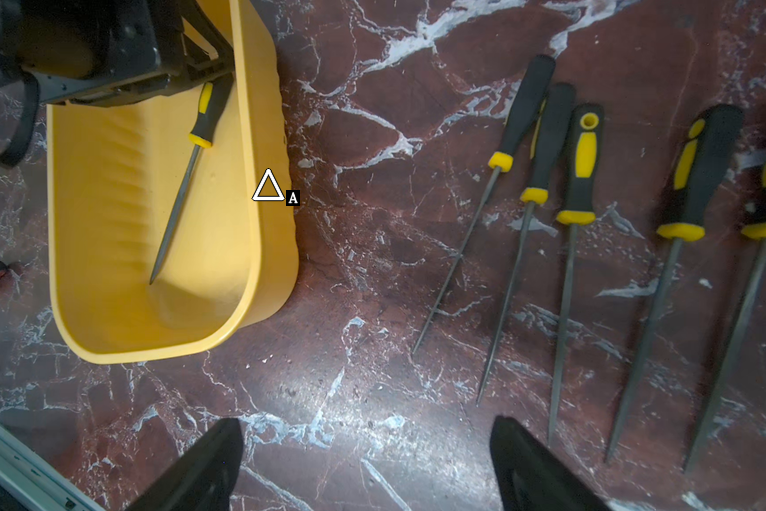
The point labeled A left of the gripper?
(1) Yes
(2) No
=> (1) Yes
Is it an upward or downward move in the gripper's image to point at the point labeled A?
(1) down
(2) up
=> (2) up
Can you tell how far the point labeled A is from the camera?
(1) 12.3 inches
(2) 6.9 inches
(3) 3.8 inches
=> (2) 6.9 inches
